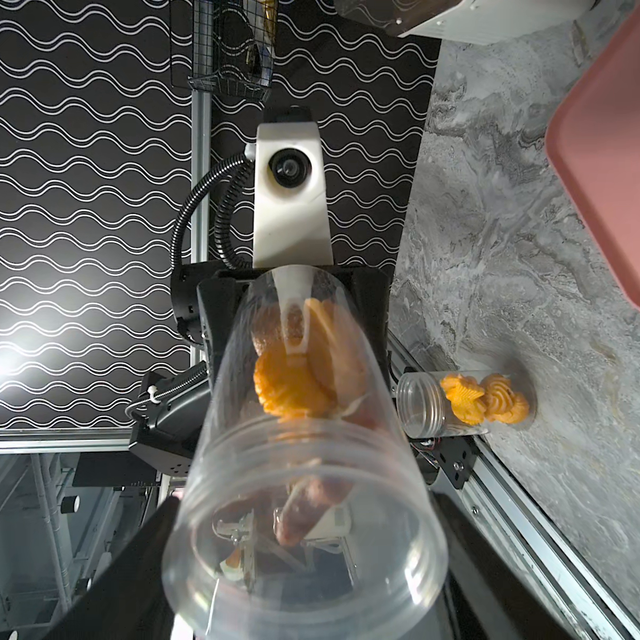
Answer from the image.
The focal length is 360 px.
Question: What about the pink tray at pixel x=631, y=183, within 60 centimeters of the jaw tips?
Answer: Yes.

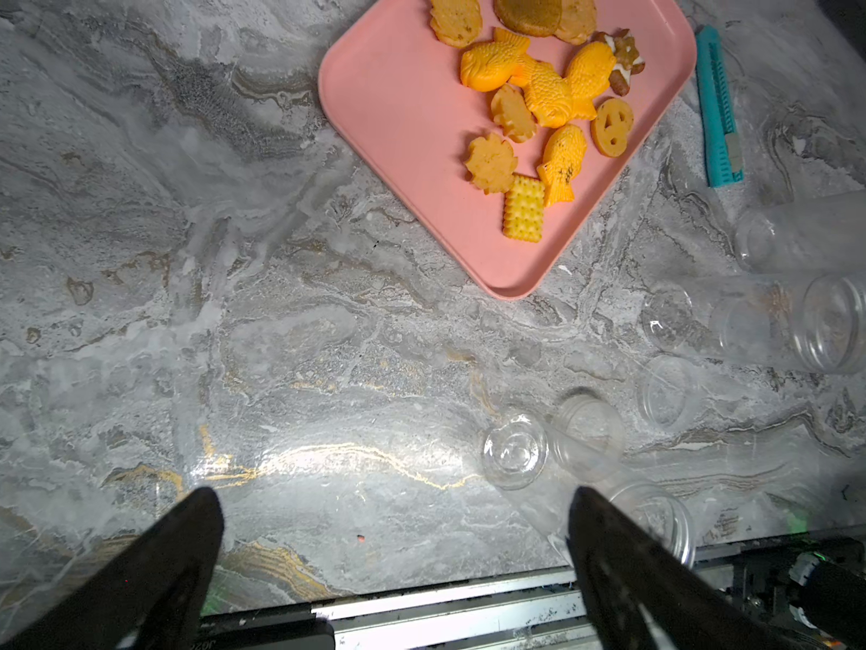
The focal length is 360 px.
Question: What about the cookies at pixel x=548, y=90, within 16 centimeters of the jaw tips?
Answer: No.

